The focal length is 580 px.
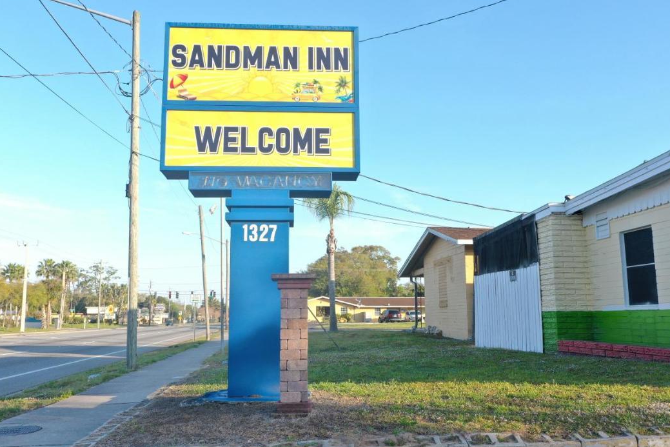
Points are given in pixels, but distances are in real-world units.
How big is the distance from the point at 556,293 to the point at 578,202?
237cm

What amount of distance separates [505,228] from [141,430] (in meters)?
14.0

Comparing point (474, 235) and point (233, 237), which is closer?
point (233, 237)

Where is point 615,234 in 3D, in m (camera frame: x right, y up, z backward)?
(6.68, -0.26, -14.02)

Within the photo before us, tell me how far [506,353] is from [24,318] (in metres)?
56.2

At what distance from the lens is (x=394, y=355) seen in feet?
55.2

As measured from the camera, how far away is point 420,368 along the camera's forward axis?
12659mm

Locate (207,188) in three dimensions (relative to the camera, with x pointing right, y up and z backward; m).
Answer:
(-2.05, 0.57, -9.38)

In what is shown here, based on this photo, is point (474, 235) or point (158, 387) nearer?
point (158, 387)

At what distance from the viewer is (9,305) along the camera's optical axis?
78.4 m

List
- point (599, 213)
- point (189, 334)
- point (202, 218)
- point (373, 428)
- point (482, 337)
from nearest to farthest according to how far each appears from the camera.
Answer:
point (373, 428)
point (599, 213)
point (482, 337)
point (202, 218)
point (189, 334)

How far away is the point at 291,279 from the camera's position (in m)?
7.83

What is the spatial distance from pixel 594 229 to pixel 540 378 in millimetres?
6110

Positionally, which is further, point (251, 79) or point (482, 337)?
point (482, 337)

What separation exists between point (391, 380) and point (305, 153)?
4.40 metres

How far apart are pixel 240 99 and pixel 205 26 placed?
1.46m

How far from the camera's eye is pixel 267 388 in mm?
9074

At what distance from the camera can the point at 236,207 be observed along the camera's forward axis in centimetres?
943

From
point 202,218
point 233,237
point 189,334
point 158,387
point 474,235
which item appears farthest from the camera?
point 189,334

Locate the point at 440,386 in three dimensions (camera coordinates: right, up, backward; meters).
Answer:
(1.74, -2.67, -9.69)

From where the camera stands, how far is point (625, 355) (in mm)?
12650

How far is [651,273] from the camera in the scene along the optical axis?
12854 millimetres

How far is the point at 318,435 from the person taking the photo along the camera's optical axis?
6475 mm
